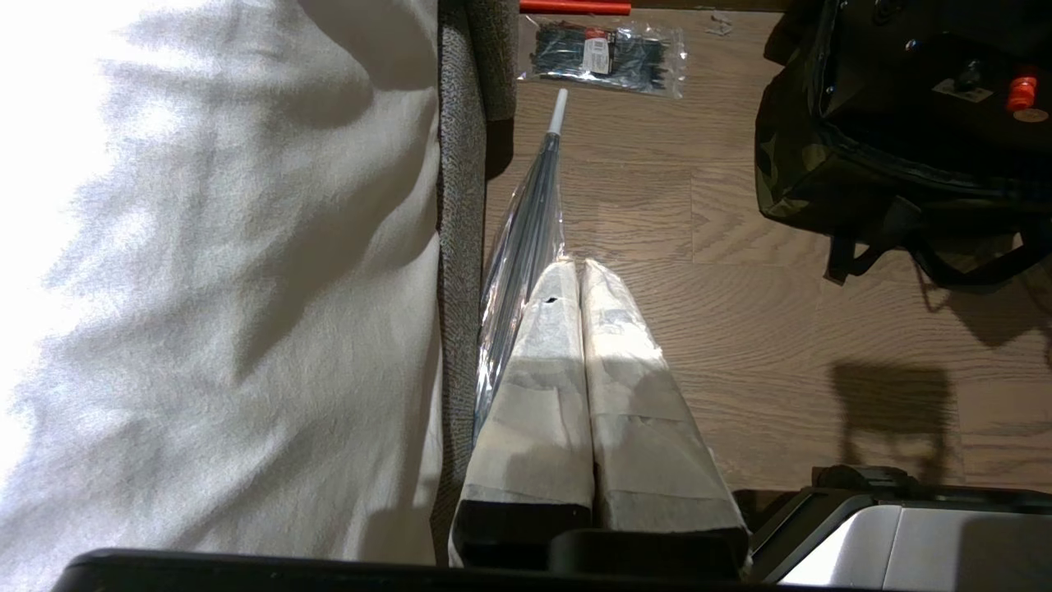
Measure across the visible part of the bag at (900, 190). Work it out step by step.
Real size ≈ 35.3 cm
Edge pixels: (766, 89), (1013, 275)
Size in the image = √((1013 - 766)² + (275 - 89)²) = 309 px
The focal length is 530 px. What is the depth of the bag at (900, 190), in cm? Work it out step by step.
Distance from the camera = focal length × real size / size in the image = 530 × 35.3 / 309 = 60.5 cm
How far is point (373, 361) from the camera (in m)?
0.215
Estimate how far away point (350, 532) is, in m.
0.191
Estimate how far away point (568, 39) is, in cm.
74.3
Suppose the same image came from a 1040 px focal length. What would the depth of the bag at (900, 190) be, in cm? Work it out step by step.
Distance from the camera = focal length × real size / size in the image = 1040 × 35.3 / 309 = 118.8 cm
